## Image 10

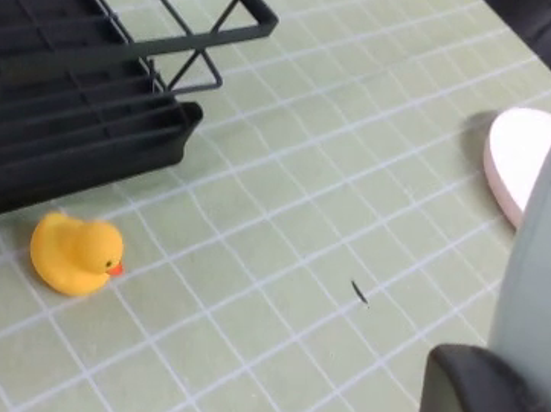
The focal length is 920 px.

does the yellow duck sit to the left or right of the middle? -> left
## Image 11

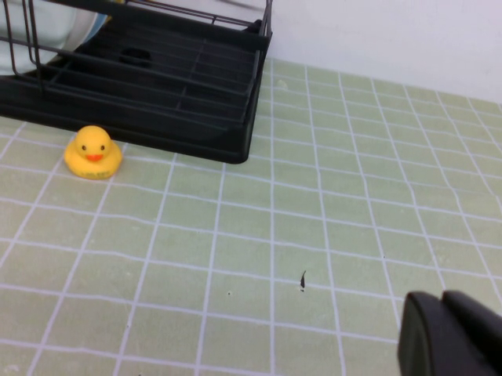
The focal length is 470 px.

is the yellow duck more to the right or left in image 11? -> left
